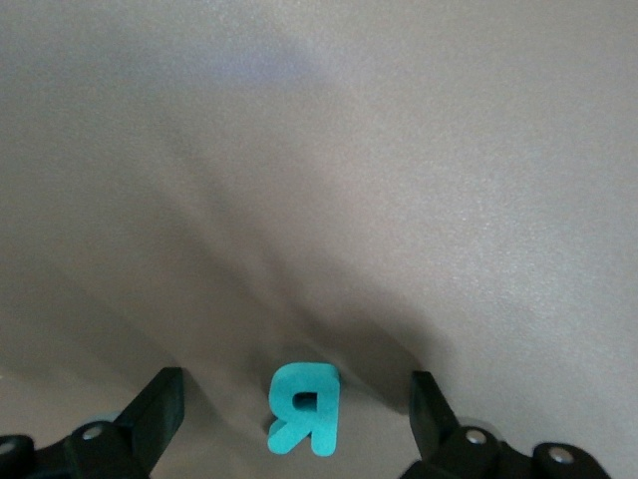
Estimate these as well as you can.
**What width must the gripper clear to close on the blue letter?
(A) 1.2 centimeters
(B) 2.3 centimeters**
B

